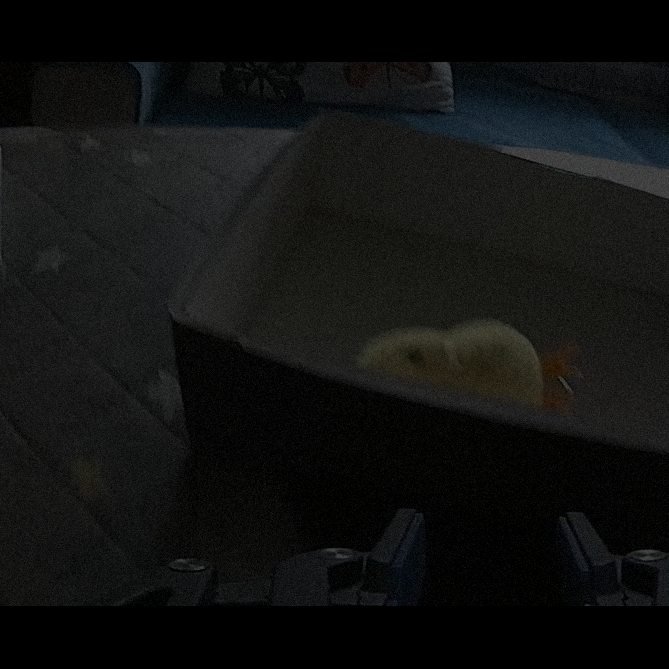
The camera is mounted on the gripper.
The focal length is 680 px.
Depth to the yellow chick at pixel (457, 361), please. 9.9 inches
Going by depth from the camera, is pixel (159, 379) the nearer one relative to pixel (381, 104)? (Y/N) Y
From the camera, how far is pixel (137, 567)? 9.4 inches
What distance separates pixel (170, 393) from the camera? 12.1 inches
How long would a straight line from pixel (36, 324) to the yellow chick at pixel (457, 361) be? 8.8 inches
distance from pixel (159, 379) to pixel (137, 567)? 3.9 inches
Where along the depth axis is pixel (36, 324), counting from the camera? 13.2 inches
